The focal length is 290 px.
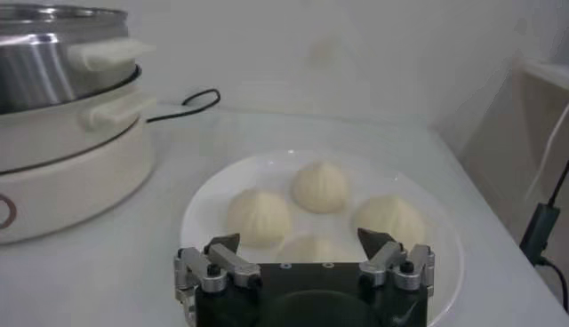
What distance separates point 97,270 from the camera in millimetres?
299

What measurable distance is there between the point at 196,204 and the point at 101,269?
116 millimetres

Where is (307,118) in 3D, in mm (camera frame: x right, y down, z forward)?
(45, -112, 655)

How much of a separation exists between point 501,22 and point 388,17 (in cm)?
20.3

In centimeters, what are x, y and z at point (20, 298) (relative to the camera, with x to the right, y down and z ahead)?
(-24.8, 12.0, 27.1)

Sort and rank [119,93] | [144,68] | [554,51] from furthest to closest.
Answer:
[144,68], [554,51], [119,93]

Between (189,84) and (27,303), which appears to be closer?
(27,303)

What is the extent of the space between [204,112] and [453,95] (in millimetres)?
541

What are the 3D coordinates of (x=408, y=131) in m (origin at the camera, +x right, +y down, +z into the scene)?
(0.257, -0.078, 0.618)

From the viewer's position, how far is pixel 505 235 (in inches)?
14.28

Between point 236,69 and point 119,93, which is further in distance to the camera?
point 236,69

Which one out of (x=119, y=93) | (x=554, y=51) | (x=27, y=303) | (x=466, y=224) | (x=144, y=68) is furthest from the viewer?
(x=144, y=68)

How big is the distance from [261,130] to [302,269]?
0.46 meters

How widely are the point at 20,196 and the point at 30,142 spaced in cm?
6.1

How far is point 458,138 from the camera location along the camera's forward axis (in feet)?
2.15

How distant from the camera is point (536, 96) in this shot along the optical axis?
22.92 inches

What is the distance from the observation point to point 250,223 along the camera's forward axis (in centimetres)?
32.6

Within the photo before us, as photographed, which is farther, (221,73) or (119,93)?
(221,73)

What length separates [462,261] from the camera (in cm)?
28.5

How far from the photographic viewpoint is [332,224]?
366 millimetres

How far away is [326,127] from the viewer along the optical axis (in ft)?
2.02

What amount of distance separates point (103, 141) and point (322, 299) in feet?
1.04

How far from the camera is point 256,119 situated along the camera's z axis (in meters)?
0.64
